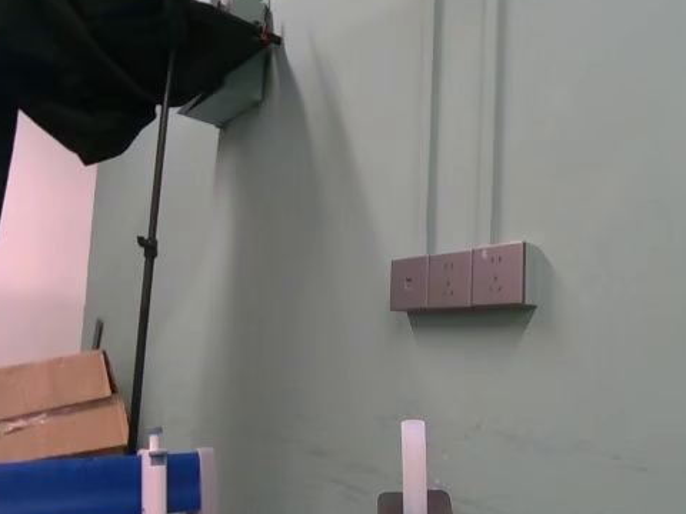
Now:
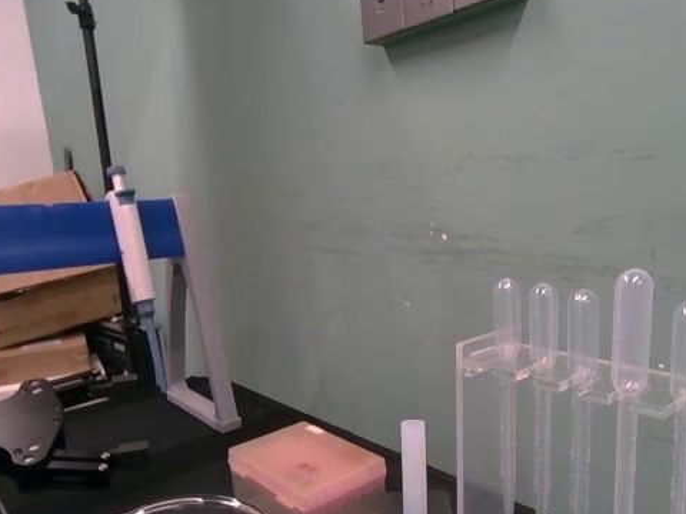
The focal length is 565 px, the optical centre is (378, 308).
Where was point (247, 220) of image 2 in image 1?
[259, 431]
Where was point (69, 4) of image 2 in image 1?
[139, 238]
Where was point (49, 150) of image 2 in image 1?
[82, 318]
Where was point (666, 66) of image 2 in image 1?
[656, 393]
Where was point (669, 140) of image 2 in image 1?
[660, 459]
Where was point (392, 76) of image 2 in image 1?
[412, 339]
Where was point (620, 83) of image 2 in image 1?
[616, 397]
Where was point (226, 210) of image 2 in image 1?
[240, 416]
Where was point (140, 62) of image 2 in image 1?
[186, 266]
